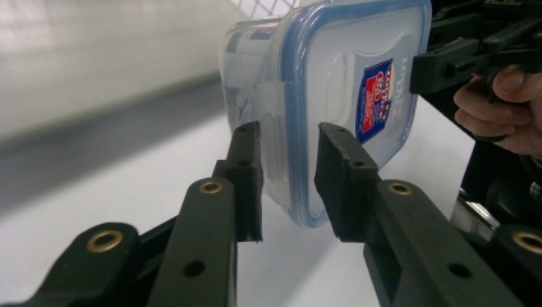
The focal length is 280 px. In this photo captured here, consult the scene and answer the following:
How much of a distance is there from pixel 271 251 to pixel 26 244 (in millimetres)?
154

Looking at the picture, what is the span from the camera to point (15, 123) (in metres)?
0.178

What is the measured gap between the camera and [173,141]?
23.7 cm

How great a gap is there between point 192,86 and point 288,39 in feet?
0.666

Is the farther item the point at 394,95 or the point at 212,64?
the point at 212,64

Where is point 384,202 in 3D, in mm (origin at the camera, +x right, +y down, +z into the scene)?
(28, 12, 69)

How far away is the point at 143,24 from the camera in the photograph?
28.4 cm

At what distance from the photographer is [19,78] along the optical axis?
196 mm

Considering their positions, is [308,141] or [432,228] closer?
[432,228]

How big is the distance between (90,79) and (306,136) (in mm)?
199

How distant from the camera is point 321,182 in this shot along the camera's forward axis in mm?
103

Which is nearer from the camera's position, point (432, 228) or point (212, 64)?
point (432, 228)

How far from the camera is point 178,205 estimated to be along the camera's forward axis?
206mm

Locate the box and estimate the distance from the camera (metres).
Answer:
(331, 109), 0.131 metres

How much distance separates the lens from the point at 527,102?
20.8 centimetres

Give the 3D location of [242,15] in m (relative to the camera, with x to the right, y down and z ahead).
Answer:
(-0.040, -0.188, 0.378)

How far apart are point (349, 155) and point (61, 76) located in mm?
232

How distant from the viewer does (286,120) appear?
0.106 meters
